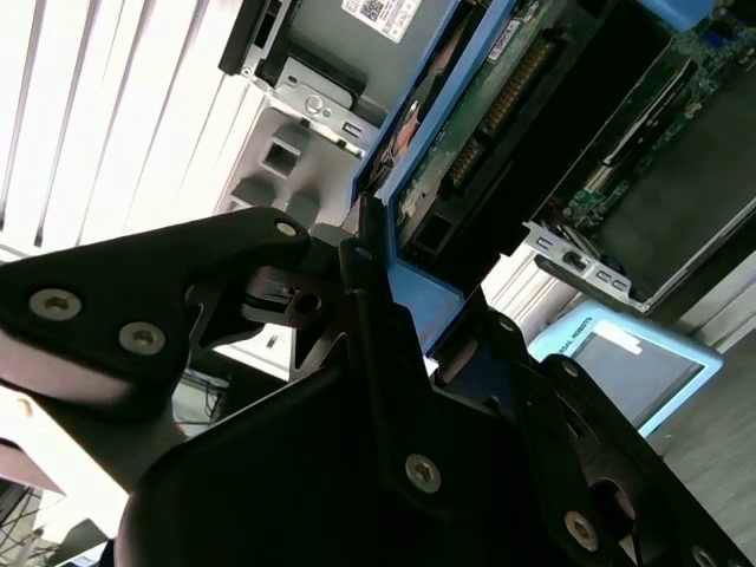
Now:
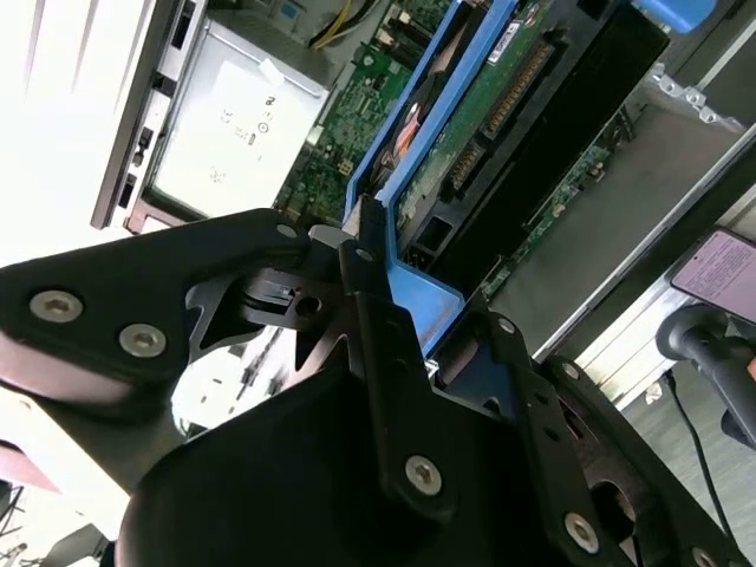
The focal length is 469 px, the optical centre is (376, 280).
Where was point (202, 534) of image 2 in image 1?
on the gripper
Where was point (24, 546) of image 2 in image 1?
[39, 531]
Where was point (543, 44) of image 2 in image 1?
moved
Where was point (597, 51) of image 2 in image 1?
moved
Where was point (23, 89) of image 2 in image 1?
out of view
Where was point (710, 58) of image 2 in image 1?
out of view
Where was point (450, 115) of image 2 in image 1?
moved
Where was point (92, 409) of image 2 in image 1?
on the gripper
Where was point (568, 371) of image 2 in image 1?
on the gripper
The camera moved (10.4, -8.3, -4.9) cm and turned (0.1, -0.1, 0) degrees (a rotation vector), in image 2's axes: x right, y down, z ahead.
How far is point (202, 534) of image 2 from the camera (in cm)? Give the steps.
Same point in image 1: it moves with the camera, so can't triangulate
Depth by eye ≈ 5.2 cm
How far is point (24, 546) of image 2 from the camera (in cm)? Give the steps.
Same point in image 1: (39, 531)
Lens distortion: small
With the camera's turn undone = (39, 531) rotated by (-0.1, 0.1, 0) degrees = (40, 532)
Parallax in x = 40 - 24 = 16 px
Pixels from centre = 40 - 376 = -336 px
Depth = (focal length * move right - pixels from centre * move ahead) / parallax = (469 * 10.4 - (-336) * (-4.9)) / 16 = (4877.6 - 1646.4) / 16 = 3231.2 / 16 = 201.9 cm
